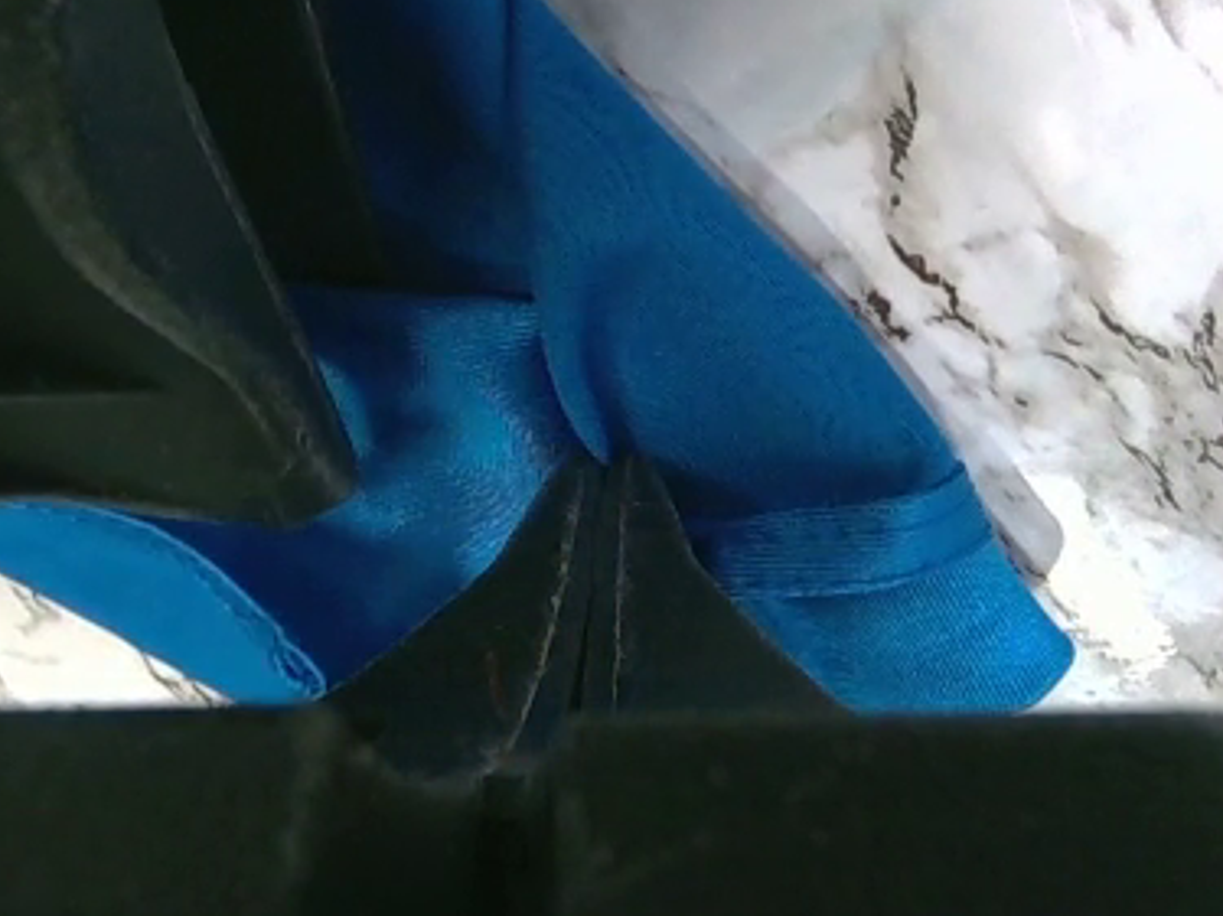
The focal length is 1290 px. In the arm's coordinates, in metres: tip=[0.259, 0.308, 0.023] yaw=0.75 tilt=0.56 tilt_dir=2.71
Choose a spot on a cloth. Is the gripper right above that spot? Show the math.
Cloth: pixel (598, 304)
Going straight down, the gripper lands at: (627, 456)
Offset right in the picture ≈ 0.000 m
Offset up in the picture ≈ 0.023 m
Picture right, in the arm's axes = (cos(yaw), sin(yaw)) = (cos(0.75), sin(0.75)) = (0.732, 0.682)
Picture up, in the arm's axes = (-sin(yaw), cos(yaw)) = (-0.682, 0.732)
Move = offset right * picture right + offset up * picture up = 0.000 * (0.732, 0.682) + 0.023 * (-0.682, 0.732) = (-0.016, 0.017) m
New position = tip + move = (0.259, 0.308) + (-0.016, 0.017) = (0.243, 0.325) m
Length of the move = sqrt((-0.016)^2 + 0.017^2) = 0.023 m
Lined up (within 0.02 m)? 0.023 >= 0.02, so no
